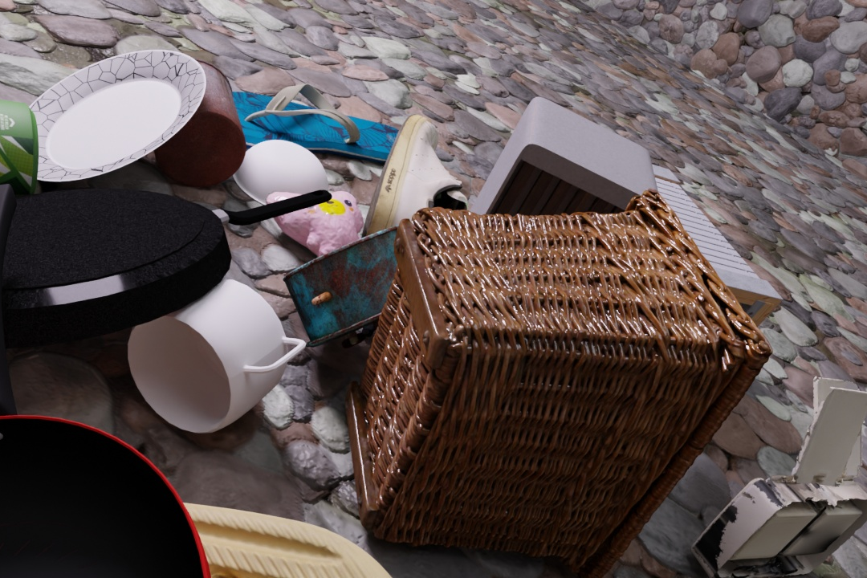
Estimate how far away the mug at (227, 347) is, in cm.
50.0
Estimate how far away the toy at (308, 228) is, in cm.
72.7
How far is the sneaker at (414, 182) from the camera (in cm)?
83.8
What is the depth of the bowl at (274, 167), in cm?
79.5
